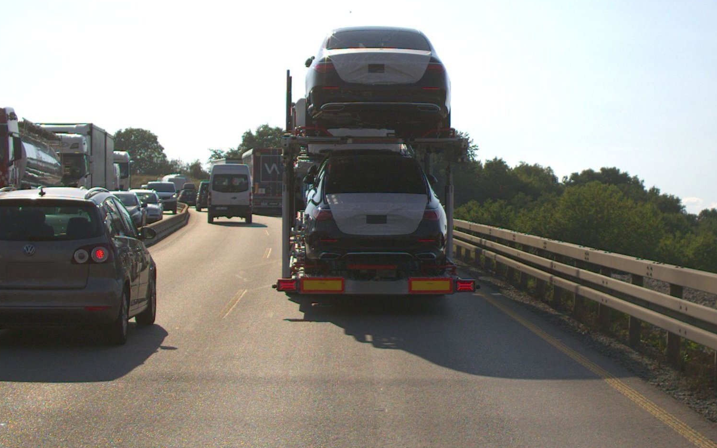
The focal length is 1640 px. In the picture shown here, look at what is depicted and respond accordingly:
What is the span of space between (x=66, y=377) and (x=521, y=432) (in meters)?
4.51

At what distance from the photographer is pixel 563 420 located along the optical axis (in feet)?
37.5

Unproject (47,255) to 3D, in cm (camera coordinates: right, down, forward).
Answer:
(-291, 30, 1536)

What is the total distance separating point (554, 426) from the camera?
11051mm

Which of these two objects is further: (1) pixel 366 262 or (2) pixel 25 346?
(1) pixel 366 262

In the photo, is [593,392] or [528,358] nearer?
[593,392]

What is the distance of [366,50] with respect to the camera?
799 inches

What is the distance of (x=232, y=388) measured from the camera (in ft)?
43.2

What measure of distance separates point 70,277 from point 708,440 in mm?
7043

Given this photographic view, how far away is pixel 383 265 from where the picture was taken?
2204 centimetres

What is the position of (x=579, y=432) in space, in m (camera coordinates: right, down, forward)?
(1.46, 1.37, 10.79)

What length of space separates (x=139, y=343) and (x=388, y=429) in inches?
249

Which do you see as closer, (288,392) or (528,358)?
(288,392)

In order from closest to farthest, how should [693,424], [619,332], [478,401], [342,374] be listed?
[693,424] < [478,401] < [342,374] < [619,332]

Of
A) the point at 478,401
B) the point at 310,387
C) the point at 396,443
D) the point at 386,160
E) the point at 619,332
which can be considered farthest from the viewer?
the point at 386,160

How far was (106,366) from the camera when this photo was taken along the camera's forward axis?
14.8 m

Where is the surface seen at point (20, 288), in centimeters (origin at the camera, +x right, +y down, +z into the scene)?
(-316, 60, 1536)

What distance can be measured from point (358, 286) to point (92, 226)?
5.47 meters

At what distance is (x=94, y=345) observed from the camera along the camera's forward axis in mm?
16567

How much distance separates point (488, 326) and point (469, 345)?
2381mm

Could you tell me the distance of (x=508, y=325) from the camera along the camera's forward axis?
1975cm

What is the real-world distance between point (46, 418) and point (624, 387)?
4776 mm

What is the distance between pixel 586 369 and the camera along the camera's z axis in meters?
14.5
